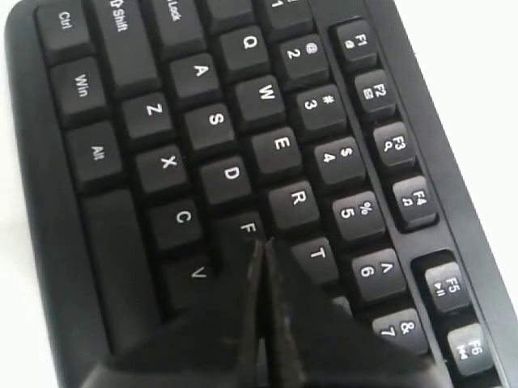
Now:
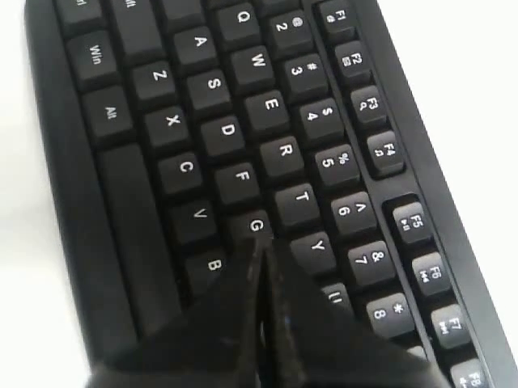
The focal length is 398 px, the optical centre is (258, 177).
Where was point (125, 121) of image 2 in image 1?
[113, 163]
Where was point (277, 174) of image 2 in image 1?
[287, 225]
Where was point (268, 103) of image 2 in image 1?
[278, 142]
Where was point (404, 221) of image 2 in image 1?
[438, 285]
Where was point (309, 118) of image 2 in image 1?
[325, 160]
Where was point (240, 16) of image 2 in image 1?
[247, 41]
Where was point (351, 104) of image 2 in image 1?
[374, 143]
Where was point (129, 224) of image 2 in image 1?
[115, 283]
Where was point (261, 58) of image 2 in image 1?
[270, 90]
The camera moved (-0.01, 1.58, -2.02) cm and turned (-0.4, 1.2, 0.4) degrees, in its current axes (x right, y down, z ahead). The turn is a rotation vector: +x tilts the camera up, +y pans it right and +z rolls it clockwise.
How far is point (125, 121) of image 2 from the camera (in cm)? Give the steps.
Match in image 1: (113, 163)
Lens distortion: small
Without the rotation = (113, 163) rotated by (0.4, -1.2, -0.4) degrees = (103, 161)
Disparity in y = 161 − 121 = 40 px
Pixels from centre = 161 − 177 = -16 px
Depth = (focal length × move down − pixels from centre × move ahead) / disparity = (398 × 1.58 − (-16) × (-2.02)) / 40 = (628.84 − 32.32) / 40 = 596.52 / 40 = 14.9 cm
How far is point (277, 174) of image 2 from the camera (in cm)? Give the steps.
Match in image 1: (287, 225)
Lens distortion: small
Without the rotation = (287, 225) rotated by (0.4, -1.2, -0.4) degrees = (279, 222)
Disparity in y = 222 − 174 = 48 px
Pixels from centre = 222 − 177 = 45 px
Depth = (focal length × move down − pixels from centre × move ahead) / disparity = (398 × 1.58 − 45 × (-2.02)) / 48 = (628.84 − (-90.9)) / 48 = 719.74 / 48 = 15.0 cm
